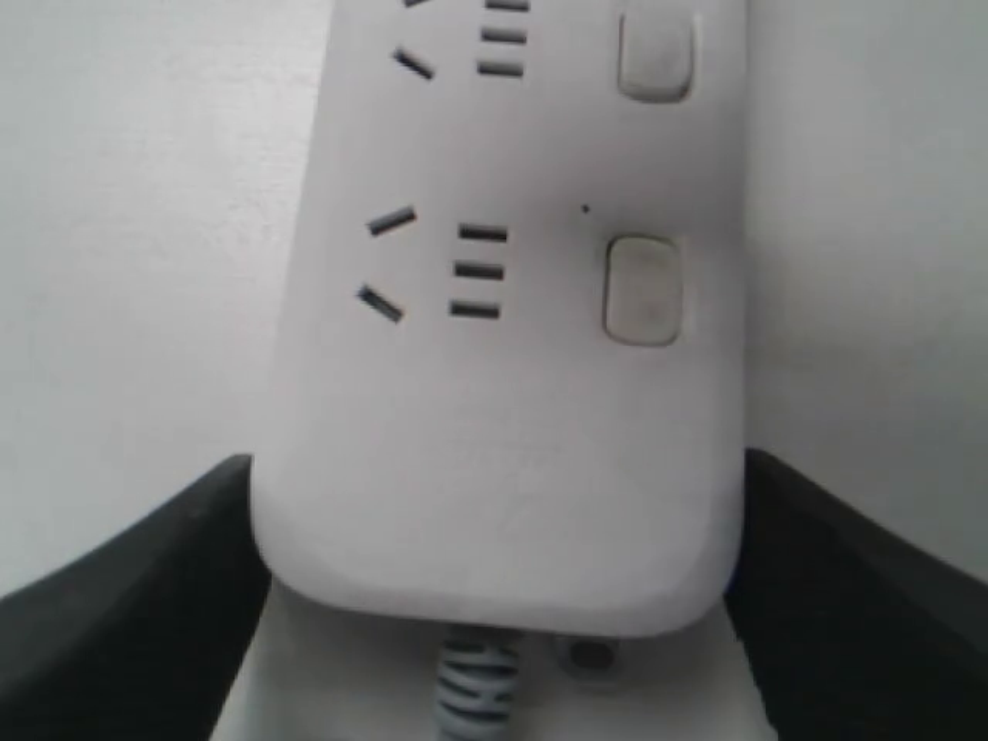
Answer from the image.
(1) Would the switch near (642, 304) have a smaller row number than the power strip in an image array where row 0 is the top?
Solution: Yes.
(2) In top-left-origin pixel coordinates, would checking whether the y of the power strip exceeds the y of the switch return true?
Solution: Yes.
